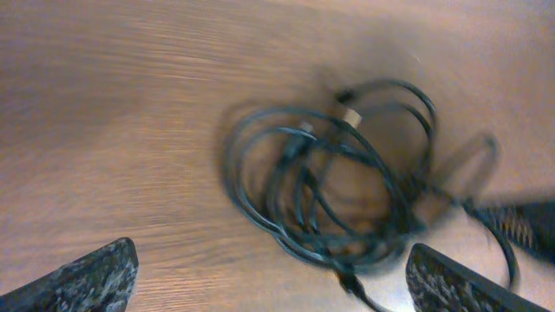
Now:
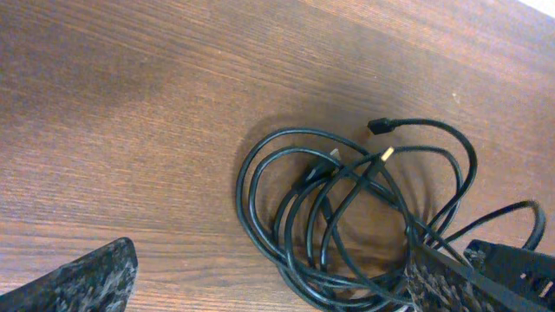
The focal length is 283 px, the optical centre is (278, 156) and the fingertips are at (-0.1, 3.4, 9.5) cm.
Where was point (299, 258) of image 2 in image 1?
[291, 226]
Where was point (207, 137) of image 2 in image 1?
[191, 136]
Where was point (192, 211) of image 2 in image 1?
[189, 202]
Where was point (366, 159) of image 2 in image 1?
[338, 127]
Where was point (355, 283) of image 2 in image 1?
[348, 241]
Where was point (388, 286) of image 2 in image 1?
[379, 235]
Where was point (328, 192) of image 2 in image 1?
[308, 164]
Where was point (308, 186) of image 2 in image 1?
[289, 162]
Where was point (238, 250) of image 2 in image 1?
[237, 230]
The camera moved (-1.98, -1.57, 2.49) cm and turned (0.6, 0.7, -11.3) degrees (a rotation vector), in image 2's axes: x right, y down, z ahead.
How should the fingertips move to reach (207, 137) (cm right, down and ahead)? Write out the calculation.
In image 1: (191, 136)
Lens distortion: small
Without the rotation = (191, 136) rotated by (-0.6, -0.7, 11.3) degrees = (193, 122)
Parallax in y = 122 - 137 = -15 px
Pixels from centre = 122 - 156 = -34 px
Depth = (focal length × move down - pixels from centre × move ahead) / parallax = (283 × (-1.57) - (-34) × 2.49) / (-15) = (-444.31 - (-84.66)) / (-15) = -359.65 / (-15) = 24.0 cm
Right of the camera = (x - centre x) × depth / focal length = (207 - 278) × 24.0 / 283 = -6.0 cm
Down from the camera = (y - centre y) × depth / focal length = (137 - 156) × 24.0 / 283 = -1.6 cm
Offset = (right, down, depth) - fingertips = (-6.0, -1.6, 24.0) - (-0.1, 3.4, 9.5) = (-5.9, -5.0, 14.5) cm
Between the fingers? no
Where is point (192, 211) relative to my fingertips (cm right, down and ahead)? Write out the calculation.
In image 1: (189, 202)
Lens distortion: small
Without the rotation = (189, 202) rotated by (-0.6, -0.7, 11.3) degrees = (177, 186)
Parallax in y = 186 - 211 = -25 px
Pixels from centre = 186 - 156 = 30 px
Depth = (focal length × move down - pixels from centre × move ahead) / parallax = (283 × (-1.57) - 30 × 2.49) / (-25) = (-444.31 - 74.7) / (-25) = -519.01 / (-25) = 20.8 cm
Right of the camera = (x - centre x) × depth / focal length = (192 - 278) × 20.8 / 283 = -6.3 cm
Down from the camera = (y - centre y) × depth / focal length = (211 - 156) × 20.8 / 283 = 4.0 cm
Offset = (right, down, depth) - fingertips = (-6.3, 4.0, 20.8) - (-0.1, 3.4, 9.5) = (-6.2, 0.6, 11.3) cm
Between the fingers? no
